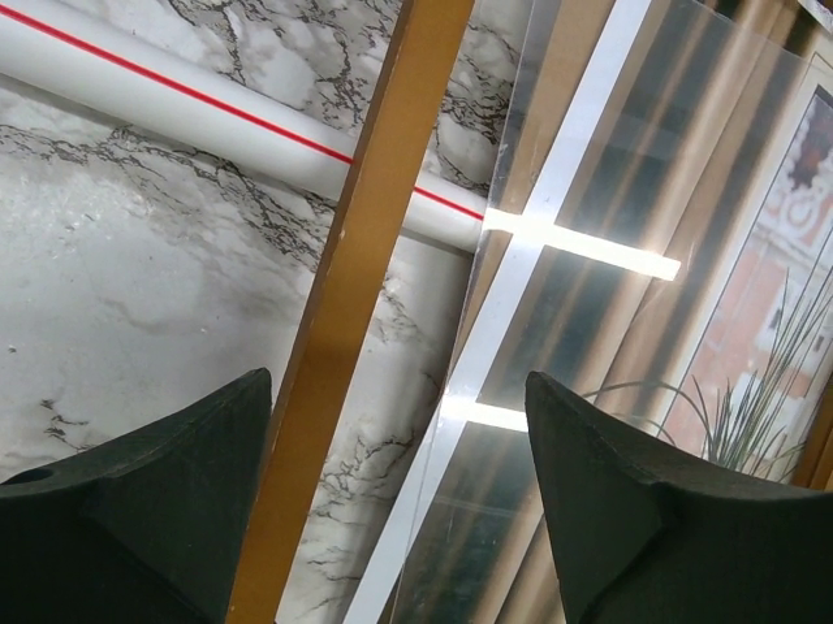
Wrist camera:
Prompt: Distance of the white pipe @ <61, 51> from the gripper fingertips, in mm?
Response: 133

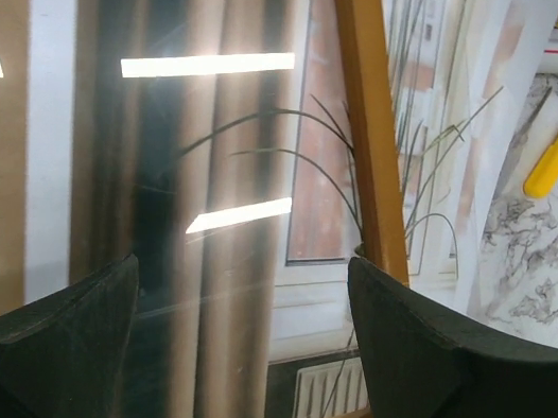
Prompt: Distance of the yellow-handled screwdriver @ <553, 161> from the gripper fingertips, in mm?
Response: 347

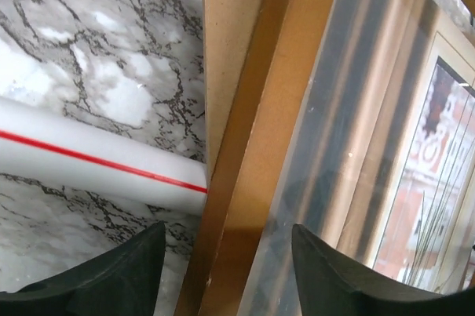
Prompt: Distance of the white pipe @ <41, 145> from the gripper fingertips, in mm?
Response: 84

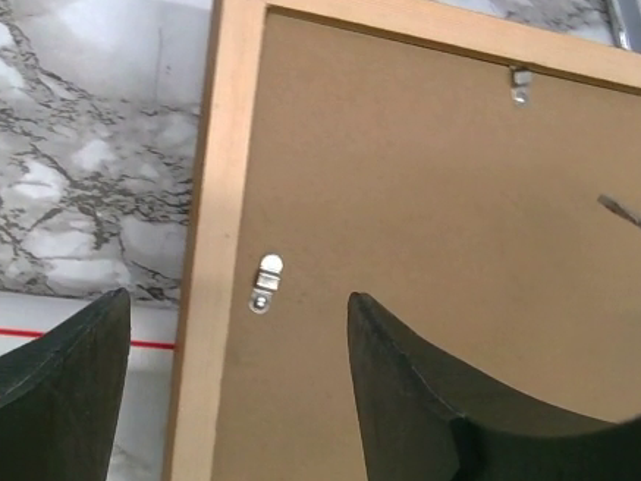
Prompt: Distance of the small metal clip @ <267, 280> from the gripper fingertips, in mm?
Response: 68

